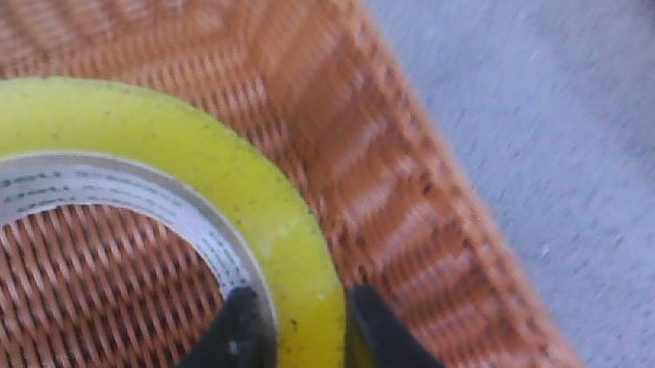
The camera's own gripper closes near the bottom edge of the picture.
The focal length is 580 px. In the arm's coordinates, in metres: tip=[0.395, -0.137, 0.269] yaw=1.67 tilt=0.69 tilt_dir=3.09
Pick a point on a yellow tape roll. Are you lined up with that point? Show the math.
Yellow tape roll: at (135, 133)
Where the gripper would land if it went straight down: (300, 358)
Error right in the picture ≈ -0.034 m
Error up in the picture ≈ 0.040 m
Picture right, in the arm's axes = (cos(yaw), sin(yaw)) = (cos(1.67), sin(1.67)) = (-0.099, 0.995)
Picture up, in the arm's axes = (-sin(yaw), cos(yaw)) = (-0.995, -0.099)
Move = error right × picture right + error up × picture up = -0.034 × (-0.099, 0.995) + 0.040 × (-0.995, -0.099) = (-0.036, -0.038) m
Target = tip + move = (0.395, -0.137) + (-0.036, -0.038) = (0.359, -0.175) m
Length of the move = √((-0.036)² + (-0.038)²) = 0.052 m
Lined up (within 0.02 m)? 0.052 ≥ 0.02, so no
